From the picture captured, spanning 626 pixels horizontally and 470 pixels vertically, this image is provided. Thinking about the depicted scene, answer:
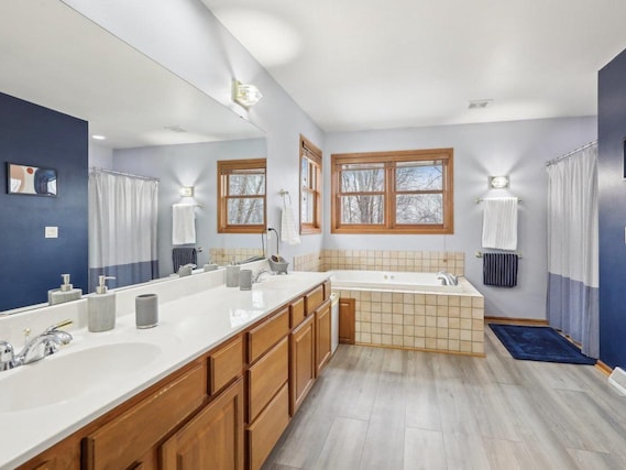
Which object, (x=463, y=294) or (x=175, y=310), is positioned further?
(x=463, y=294)

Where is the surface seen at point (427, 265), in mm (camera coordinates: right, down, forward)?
(1547, 416, 4290)

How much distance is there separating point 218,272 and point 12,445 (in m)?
1.61

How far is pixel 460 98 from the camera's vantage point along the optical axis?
3347mm

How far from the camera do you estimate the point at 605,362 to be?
2596 millimetres

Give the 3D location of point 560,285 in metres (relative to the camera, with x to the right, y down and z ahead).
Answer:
(2.81, 0.57, 3.53)

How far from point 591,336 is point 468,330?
110 centimetres

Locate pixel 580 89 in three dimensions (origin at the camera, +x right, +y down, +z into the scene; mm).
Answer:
(2630, -1426, 3054)

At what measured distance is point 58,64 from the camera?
1.27m

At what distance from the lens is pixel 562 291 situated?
3.45 m

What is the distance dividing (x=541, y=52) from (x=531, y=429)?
2698 mm

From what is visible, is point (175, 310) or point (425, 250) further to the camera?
point (425, 250)

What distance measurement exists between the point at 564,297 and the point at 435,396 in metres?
2.23

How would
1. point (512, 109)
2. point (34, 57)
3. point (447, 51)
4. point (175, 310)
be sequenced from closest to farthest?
point (34, 57) → point (175, 310) → point (447, 51) → point (512, 109)

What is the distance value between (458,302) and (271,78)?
107 inches

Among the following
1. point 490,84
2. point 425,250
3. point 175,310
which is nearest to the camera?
point 175,310

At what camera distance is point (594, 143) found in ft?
9.50

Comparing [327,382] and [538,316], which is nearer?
[327,382]

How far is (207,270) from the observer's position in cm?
214

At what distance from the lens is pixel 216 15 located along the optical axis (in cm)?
211

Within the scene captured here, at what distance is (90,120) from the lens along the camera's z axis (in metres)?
1.39

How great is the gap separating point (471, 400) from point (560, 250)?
2310mm

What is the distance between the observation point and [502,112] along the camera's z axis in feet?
12.2
